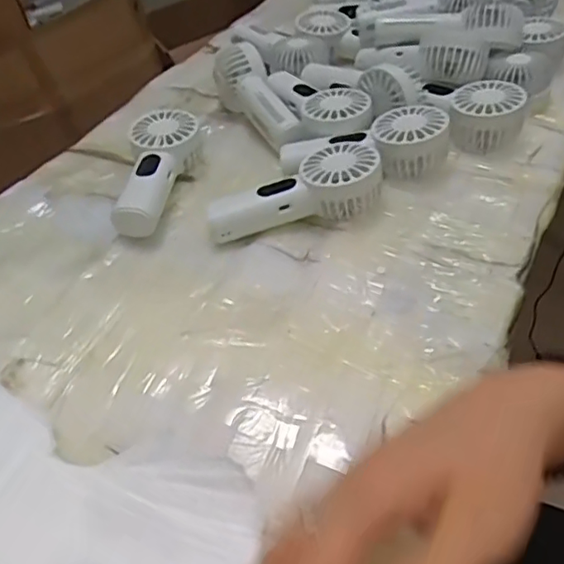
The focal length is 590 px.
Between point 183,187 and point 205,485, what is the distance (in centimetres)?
28.0

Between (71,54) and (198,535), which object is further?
(71,54)

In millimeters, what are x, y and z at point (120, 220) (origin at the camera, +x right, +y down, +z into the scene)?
(-125, -48, 455)

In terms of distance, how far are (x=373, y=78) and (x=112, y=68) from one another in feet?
4.445

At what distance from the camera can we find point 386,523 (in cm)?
20.9

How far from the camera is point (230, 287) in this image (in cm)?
42.0

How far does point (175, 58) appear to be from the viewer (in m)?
1.631

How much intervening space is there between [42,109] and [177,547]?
4.550ft

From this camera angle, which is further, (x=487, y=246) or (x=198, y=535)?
(x=487, y=246)

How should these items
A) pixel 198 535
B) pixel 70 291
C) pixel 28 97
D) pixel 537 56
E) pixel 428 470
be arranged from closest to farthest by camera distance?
pixel 428 470, pixel 198 535, pixel 70 291, pixel 537 56, pixel 28 97

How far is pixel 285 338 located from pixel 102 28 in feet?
4.828

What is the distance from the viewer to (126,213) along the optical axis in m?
0.450

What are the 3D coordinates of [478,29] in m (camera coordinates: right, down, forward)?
(0.177, -0.228, 0.533)

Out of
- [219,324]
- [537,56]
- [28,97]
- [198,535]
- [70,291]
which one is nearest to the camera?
[198,535]

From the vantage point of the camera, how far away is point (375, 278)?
1.366 feet

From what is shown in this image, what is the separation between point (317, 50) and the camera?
1.962ft

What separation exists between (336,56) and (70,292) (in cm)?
38.7

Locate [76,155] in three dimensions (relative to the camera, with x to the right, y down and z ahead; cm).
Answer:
(-19.9, -12.3, 57.0)

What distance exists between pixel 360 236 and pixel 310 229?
38 mm

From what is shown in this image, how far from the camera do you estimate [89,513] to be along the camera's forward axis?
0.323 m

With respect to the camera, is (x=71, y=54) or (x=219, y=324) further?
(x=71, y=54)

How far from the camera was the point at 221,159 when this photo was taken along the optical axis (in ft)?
1.769

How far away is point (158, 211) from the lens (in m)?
0.464
